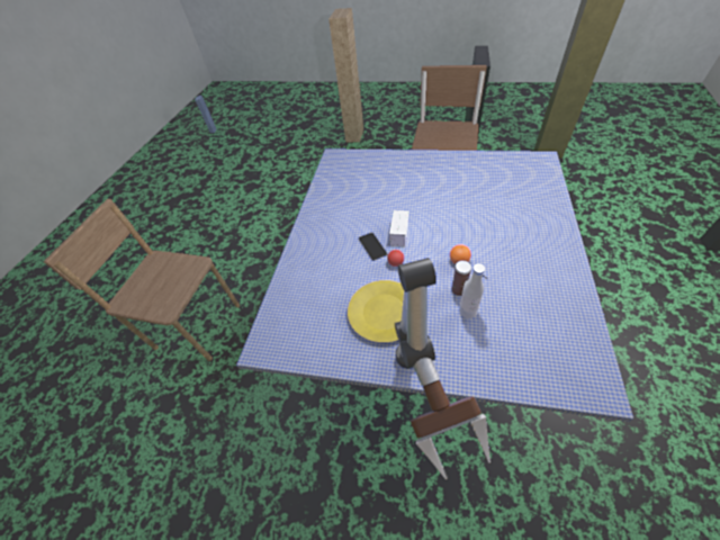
The phone near (372,246) is at a depth of 5 feet.
The estimated depth of the bottle near (473,294) from the camera is 4 feet.
As the crow flies, the bottle near (473,294) to the plate near (377,309) is 1 foot.
The real-world distance between the phone near (372,246) and point (493,371) is approximately 2 feet.
The plate near (377,309) has a depth from the camera of 4 feet.
Point (493,371) has a depth from the camera of 3 feet.
The box near (398,228) lies at roughly 5 feet from the camera.
From the lens, point (82,390) is about 7 feet away.
